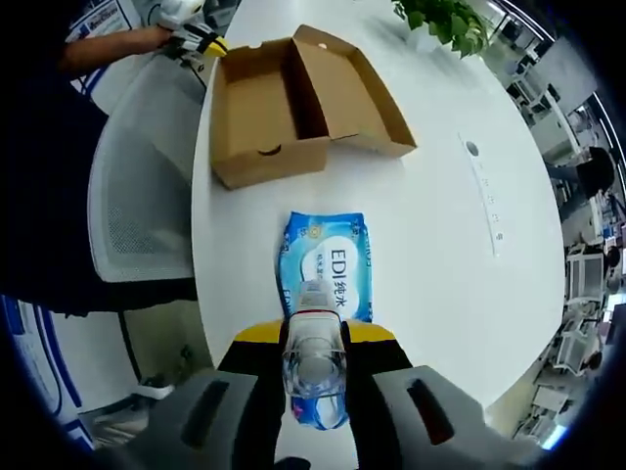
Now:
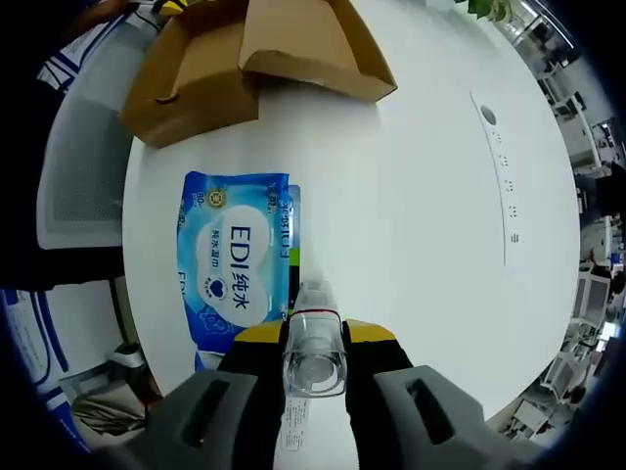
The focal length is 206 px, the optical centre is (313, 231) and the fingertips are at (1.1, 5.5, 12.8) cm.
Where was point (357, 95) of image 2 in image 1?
[391, 154]
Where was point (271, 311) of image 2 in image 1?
[359, 308]
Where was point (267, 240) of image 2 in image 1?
[356, 258]
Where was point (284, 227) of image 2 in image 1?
[367, 247]
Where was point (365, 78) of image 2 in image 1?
[400, 145]
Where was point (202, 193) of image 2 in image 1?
[305, 228]
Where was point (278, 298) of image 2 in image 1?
[366, 297]
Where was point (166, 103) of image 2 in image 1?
[266, 154]
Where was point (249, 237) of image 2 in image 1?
[345, 256]
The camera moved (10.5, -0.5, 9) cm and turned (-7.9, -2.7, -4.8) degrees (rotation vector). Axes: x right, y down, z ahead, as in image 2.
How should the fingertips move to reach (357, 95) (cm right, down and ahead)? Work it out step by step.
In image 1: (391, 154)
Lens distortion: too large to triangulate
Depth: about 18.1 cm
Right of the camera: about 4.6 cm
Down from the camera: about -14.5 cm
From the fingertips = (right, down, depth) - fingertips = (4.6, -14.5, 18.1) - (1.1, 5.5, 12.8) = (3.5, -20.0, 5.3) cm
Between the fingers? no
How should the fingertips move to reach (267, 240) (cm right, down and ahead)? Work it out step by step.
In image 1: (356, 258)
Lens distortion: small
With the camera's turn undone = (356, 258) rotated by (7.9, 2.7, 4.8) degrees = (365, 234)
Parallax in x = 365 - 267 = 98 px
Pixels from centre = 365 - 313 = 52 px
Depth = (focal length * move right - pixels from centre * move ahead) / parallax = (206 * 10.5 - 52 * 9) / 98 = (2163 - 468) / 98 = 1695 / 98 = 17.3 cm
Right of the camera = (x - centre x) * depth / focal length = (267 - 313) * 17.3 / 206 = -3.9 cm
Down from the camera = (y - centre y) * depth / focal length = (240 - 231) * 17.3 / 206 = 0.8 cm
From the fingertips = (right, down, depth) - fingertips = (-3.9, 0.8, 17.3) - (1.1, 5.5, 12.8) = (-5.0, -4.7, 4.5) cm
Between the fingers? no
